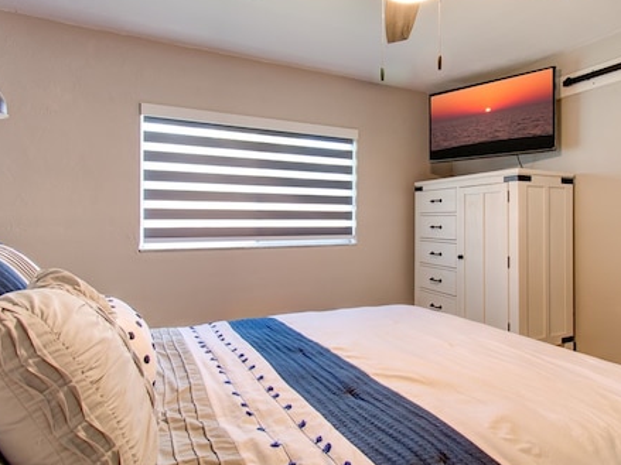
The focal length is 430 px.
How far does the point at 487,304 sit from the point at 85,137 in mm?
2812

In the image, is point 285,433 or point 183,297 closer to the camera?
point 285,433

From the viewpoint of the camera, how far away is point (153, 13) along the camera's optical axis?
2.52m

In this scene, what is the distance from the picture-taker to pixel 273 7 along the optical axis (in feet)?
7.74

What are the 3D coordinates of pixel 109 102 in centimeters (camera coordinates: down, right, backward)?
(-82, -124, -283)

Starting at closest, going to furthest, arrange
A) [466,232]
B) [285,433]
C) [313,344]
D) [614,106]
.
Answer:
[285,433]
[313,344]
[614,106]
[466,232]

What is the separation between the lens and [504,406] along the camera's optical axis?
1.11 meters

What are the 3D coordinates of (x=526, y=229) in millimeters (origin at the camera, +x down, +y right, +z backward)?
(-17, 1413, -2615)

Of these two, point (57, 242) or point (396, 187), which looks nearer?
point (57, 242)

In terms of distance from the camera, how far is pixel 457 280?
3122 mm

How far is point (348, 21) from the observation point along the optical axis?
246 centimetres

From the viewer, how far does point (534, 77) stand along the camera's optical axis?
283cm

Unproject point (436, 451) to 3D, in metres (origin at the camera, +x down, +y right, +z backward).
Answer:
(0.48, 0.28, -0.93)

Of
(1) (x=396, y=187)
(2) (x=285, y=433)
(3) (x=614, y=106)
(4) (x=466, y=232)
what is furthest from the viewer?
(1) (x=396, y=187)

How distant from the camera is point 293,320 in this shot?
86.8 inches

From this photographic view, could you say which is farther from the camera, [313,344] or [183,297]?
[183,297]

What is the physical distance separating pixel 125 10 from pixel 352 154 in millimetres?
1821

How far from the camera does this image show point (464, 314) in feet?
10.0

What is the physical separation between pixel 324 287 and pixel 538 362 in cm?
209

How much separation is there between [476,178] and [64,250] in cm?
269

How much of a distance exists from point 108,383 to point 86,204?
2249 mm

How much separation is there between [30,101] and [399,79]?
8.28 ft

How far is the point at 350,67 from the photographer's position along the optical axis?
10.5 ft
